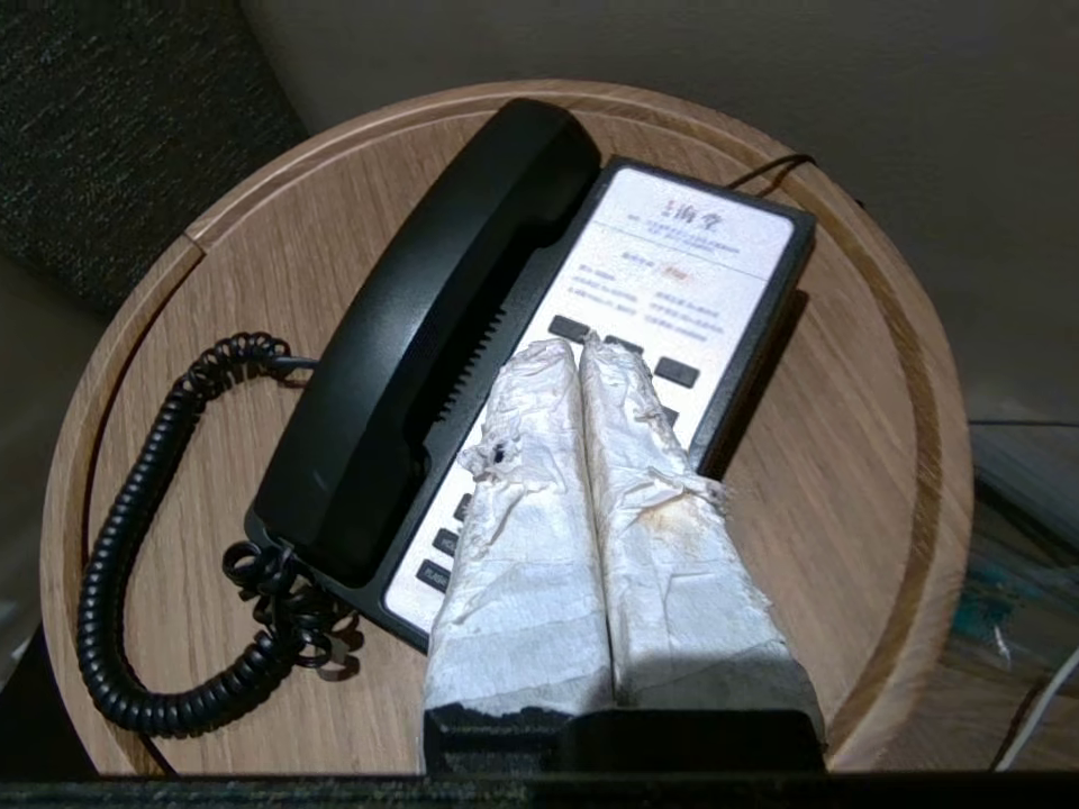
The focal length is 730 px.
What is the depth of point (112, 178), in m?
0.522
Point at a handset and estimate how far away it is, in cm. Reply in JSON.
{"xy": [343, 479], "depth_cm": 24.4}
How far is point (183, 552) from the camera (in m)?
0.314
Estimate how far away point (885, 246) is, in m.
0.313
